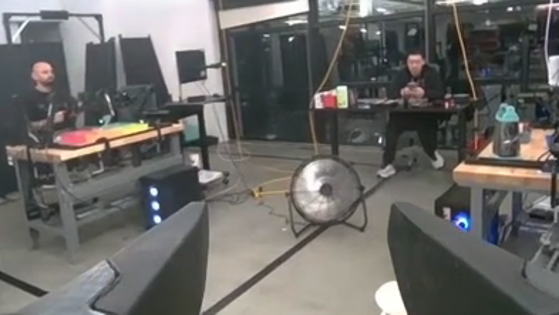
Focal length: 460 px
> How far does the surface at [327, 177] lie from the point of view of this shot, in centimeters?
355.6 centimeters
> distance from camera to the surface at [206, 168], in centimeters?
510.8 centimeters
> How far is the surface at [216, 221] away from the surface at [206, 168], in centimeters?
122.6 centimeters
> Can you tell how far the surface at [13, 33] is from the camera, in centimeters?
433.5 centimeters
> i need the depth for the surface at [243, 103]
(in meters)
5.953 meters
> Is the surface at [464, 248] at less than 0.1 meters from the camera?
yes
